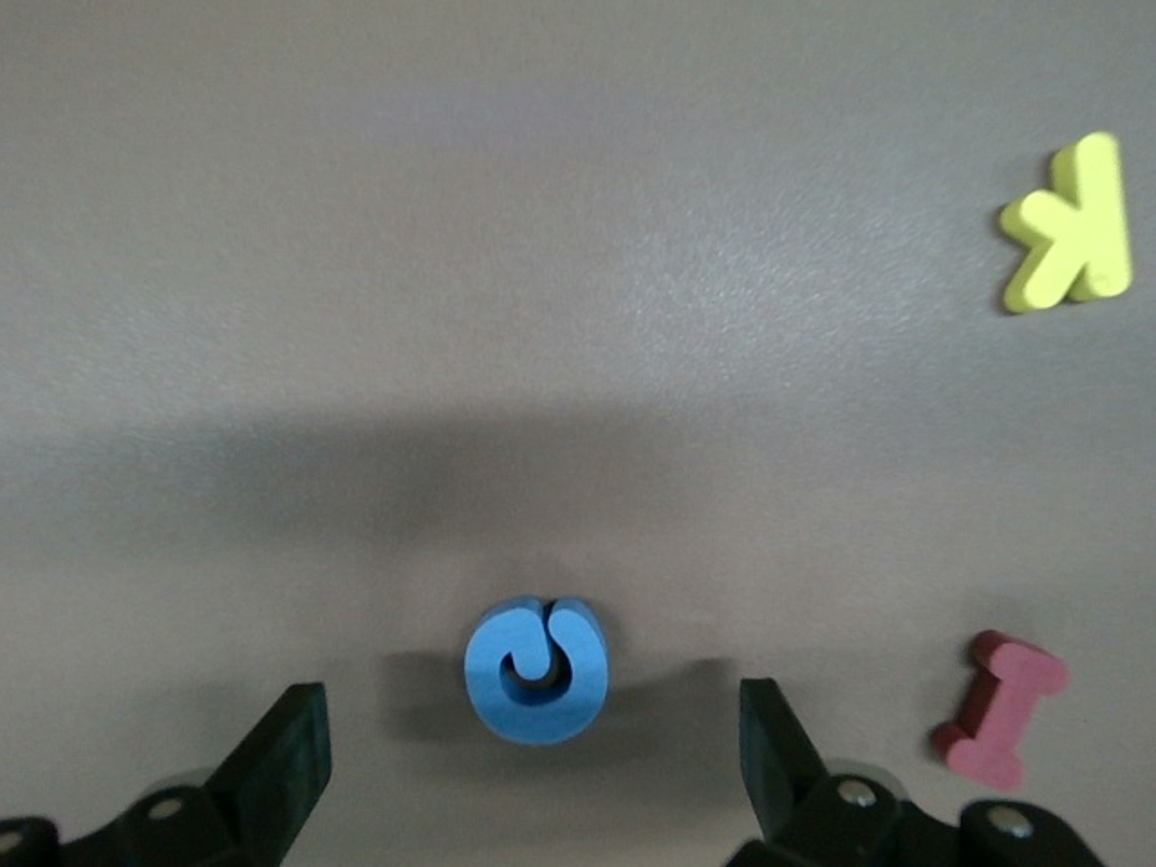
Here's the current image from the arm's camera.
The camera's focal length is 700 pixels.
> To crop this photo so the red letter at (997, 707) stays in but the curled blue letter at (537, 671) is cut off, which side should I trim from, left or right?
left
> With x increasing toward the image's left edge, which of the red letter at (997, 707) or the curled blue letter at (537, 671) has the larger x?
the curled blue letter
